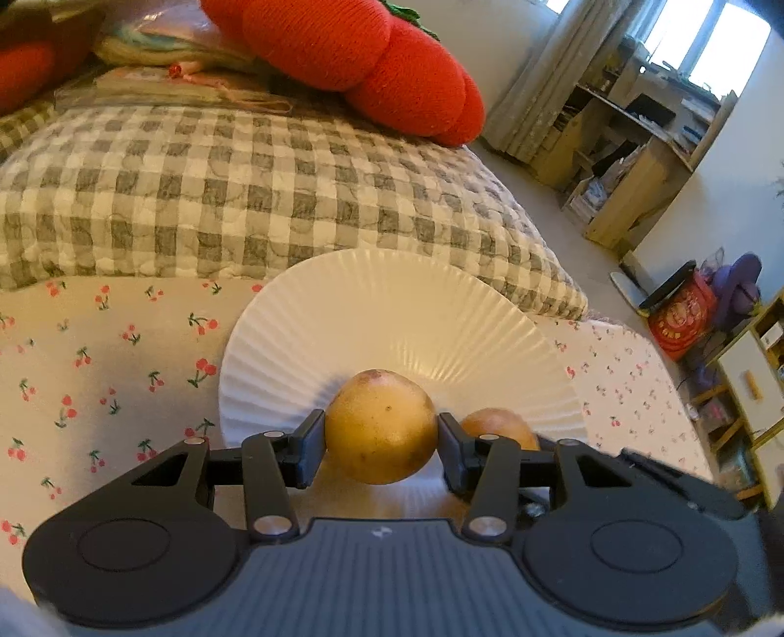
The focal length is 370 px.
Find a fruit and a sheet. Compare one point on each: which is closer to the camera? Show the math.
Fruit: at (381, 427), depth ≈ 13.6 cm
Sheet: at (98, 353), depth ≈ 16.2 cm
Compare the depths: 13.6 < 16.2
Closer to the camera: fruit
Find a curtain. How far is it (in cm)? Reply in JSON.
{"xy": [549, 79], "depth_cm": 153.2}
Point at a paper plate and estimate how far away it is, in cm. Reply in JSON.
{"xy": [392, 314], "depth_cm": 22.5}
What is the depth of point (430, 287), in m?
0.237
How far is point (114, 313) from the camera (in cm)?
17.8
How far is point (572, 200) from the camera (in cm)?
170.7
